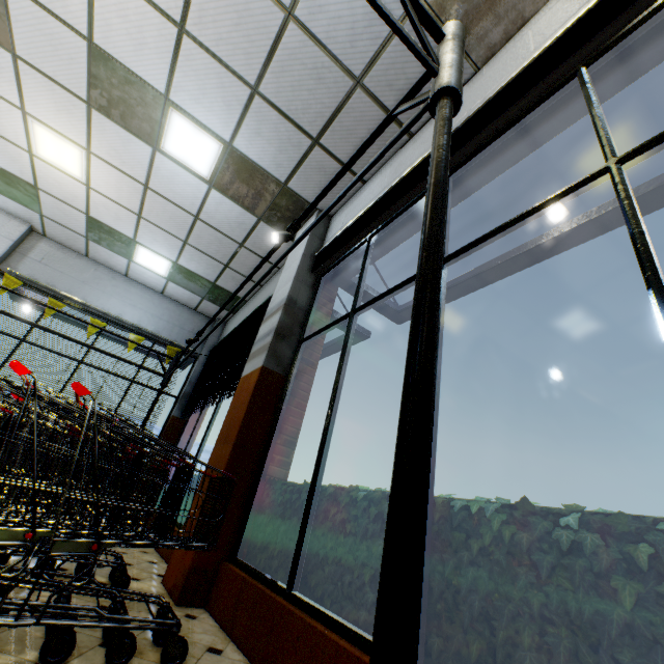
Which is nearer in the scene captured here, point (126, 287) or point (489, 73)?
point (489, 73)

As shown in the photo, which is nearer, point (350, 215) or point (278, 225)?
point (350, 215)

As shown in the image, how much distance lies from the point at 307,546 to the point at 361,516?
56 centimetres

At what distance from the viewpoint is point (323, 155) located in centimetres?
446

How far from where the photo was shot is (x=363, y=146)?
8.21 feet

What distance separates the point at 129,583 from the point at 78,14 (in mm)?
5798

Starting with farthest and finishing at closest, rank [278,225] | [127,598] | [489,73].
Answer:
[278,225]
[489,73]
[127,598]

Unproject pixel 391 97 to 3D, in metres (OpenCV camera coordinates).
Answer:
(0.67, -2.62, 3.71)

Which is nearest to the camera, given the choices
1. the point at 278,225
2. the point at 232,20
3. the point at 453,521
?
the point at 453,521

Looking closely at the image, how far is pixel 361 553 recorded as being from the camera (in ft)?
6.64

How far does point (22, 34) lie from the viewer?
13.1 feet

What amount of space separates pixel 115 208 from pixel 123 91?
98.2 inches

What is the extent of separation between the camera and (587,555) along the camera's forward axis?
3.84ft

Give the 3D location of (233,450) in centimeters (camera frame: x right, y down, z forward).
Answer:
(-100, 121, 339)

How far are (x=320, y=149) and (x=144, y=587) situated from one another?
5.16m

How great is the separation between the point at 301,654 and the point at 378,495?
2.91ft

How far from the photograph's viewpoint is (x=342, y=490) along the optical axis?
7.97ft

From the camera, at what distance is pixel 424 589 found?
1.54m

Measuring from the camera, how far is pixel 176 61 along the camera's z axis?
3881 millimetres

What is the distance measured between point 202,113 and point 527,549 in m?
5.39

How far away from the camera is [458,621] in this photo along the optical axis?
1.45m

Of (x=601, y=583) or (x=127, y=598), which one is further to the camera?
(x=127, y=598)

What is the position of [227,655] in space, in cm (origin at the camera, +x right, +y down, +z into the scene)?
(-66, 204, 209)
